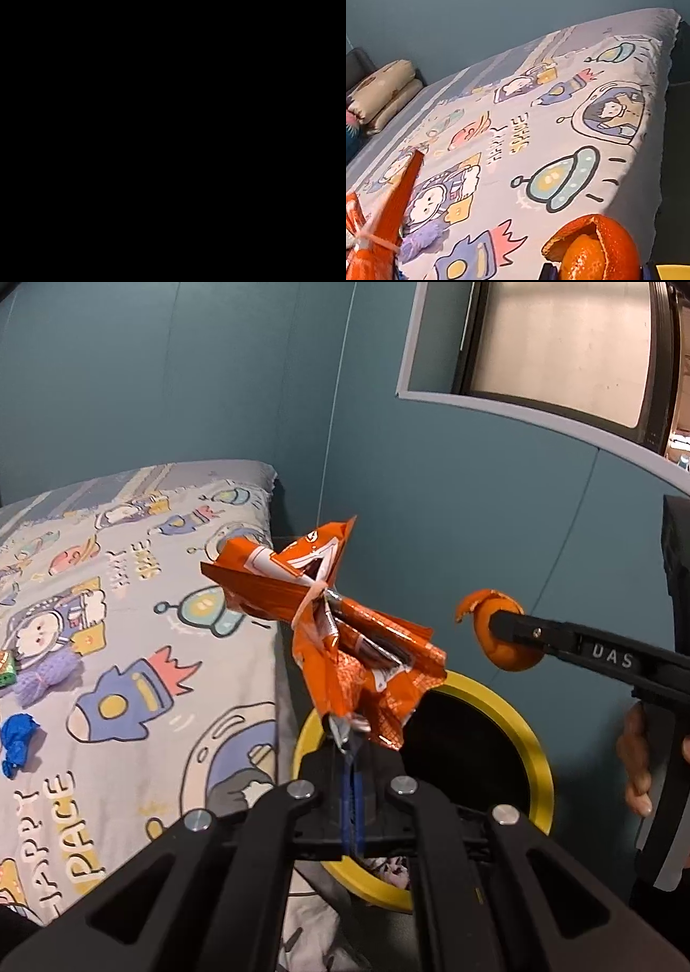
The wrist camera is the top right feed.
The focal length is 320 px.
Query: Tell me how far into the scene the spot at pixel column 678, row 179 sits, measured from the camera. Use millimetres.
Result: around 1047 millimetres
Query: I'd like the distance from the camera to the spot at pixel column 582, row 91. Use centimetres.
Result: around 83.7 centimetres
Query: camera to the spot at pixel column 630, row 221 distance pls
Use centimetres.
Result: around 49.4 centimetres
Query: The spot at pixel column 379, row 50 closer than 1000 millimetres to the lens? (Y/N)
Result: N
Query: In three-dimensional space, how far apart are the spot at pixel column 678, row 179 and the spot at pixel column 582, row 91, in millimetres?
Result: around 527 millimetres
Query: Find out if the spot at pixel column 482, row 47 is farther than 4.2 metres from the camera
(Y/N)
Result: N
